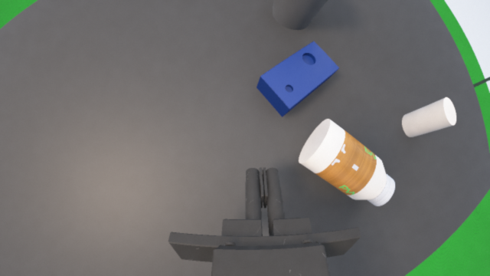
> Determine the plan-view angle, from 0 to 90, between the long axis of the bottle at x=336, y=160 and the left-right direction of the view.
About 33 deg
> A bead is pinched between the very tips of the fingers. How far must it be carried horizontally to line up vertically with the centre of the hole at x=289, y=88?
About 7.5 cm
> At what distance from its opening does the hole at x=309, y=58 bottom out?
About 0.5 cm
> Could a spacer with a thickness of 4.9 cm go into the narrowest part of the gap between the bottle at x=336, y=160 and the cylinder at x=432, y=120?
Yes
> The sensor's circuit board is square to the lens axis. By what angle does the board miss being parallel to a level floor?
About 12 deg
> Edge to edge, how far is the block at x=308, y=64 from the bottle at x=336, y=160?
About 2.6 cm
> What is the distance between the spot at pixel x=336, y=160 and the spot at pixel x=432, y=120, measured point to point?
About 13.5 cm
